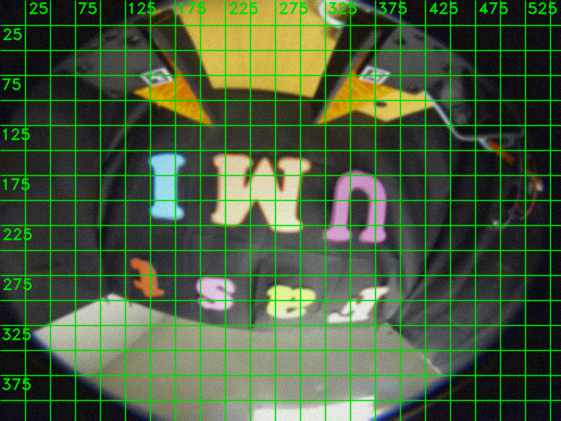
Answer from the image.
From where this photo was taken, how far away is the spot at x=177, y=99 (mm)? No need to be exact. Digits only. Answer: 88
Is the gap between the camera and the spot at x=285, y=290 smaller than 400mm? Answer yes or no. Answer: no
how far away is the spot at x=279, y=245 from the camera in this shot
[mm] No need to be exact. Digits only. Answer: 747
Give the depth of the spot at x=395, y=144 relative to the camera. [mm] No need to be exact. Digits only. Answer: 679
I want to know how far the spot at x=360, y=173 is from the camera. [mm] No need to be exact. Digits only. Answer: 677
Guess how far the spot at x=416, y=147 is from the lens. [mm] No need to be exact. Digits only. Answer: 682
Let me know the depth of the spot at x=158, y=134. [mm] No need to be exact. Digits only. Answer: 607
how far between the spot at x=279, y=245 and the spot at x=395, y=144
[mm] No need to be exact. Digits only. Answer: 723
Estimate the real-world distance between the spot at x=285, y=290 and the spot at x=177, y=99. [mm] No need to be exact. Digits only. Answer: 890
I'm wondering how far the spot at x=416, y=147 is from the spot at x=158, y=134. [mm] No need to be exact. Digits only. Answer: 1180
